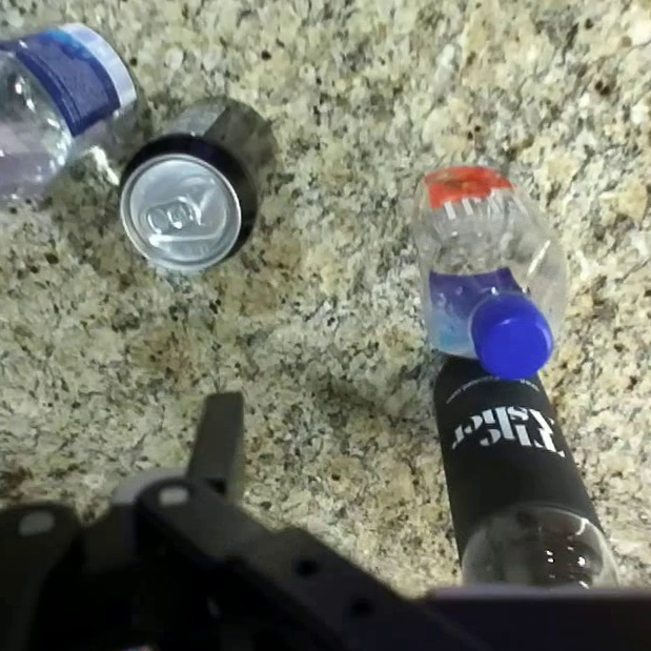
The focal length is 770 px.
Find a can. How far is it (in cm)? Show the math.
Pixel: (194, 178)
Edges: (129, 163), (259, 202)
Span in pixels = √((259 − 129)² + (202 − 163)²) = 136 px
Physical span ≈ 6.0 cm
Distance from the camera = focal length × physical span / span in pixels = 770 × 6.0 / 136 = 34.0 cm
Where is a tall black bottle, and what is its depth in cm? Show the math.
Pixel: (525, 520)
Edges: (448, 486), (574, 463)
Span in pixels = √((574 − 448)² + (486 − 463)²) = 128 px
Physical span ≈ 6.5 cm
Distance from the camera = focal length × physical span / span in pixels = 770 × 6.5 / 128 = 39.1 cm
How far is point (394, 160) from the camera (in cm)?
45.0
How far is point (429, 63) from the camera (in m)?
0.42
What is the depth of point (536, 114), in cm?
43.4
